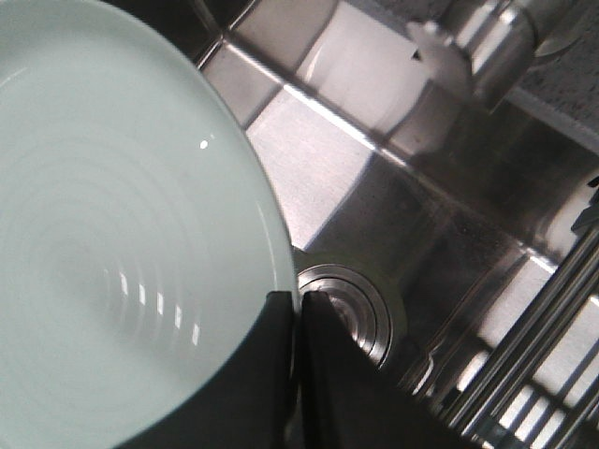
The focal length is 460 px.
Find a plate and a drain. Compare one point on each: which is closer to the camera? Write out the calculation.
Plate: at (146, 250), depth ~ 15.6 cm
Drain: at (358, 303), depth ~ 42.3 cm
Compare the depths: 15.6 < 42.3
Closer: plate
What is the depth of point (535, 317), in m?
0.237
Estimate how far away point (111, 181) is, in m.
0.157
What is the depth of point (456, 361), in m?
0.392
